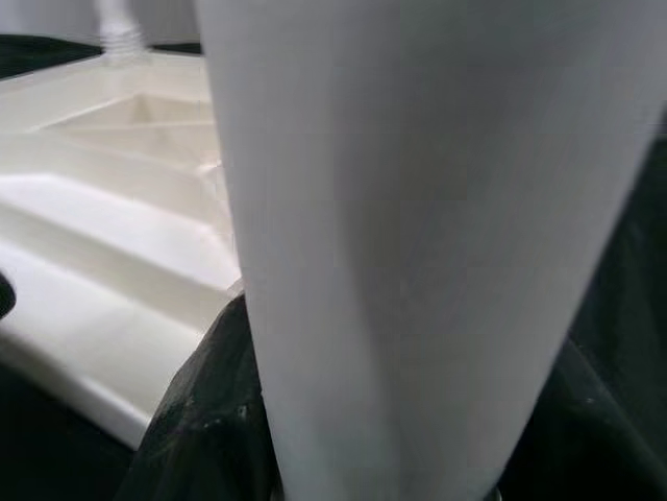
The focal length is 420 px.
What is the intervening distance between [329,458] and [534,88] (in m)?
0.051

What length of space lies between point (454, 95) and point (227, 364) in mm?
47

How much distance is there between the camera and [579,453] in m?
0.055

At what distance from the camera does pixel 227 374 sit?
60mm

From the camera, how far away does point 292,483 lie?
0.062 m

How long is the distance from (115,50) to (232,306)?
1.591 ft

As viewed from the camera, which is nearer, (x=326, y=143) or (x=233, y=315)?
(x=326, y=143)

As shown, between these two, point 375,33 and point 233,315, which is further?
point 233,315

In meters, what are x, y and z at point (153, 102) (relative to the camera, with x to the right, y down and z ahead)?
(-0.150, -0.119, 0.350)

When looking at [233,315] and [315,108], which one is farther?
[233,315]

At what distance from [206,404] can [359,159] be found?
1.50 inches

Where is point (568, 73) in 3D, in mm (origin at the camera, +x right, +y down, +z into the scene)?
(23, -17, 42)

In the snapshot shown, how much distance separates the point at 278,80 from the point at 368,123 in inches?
0.44

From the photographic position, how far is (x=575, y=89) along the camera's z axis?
4.3 cm

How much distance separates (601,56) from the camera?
0.041m

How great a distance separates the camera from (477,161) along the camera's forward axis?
44mm

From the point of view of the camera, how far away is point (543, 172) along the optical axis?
0.046 metres

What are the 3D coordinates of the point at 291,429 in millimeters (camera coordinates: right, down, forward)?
(-6, 26, 58)

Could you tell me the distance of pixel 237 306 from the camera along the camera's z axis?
69 mm

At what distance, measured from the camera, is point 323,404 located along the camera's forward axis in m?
0.054
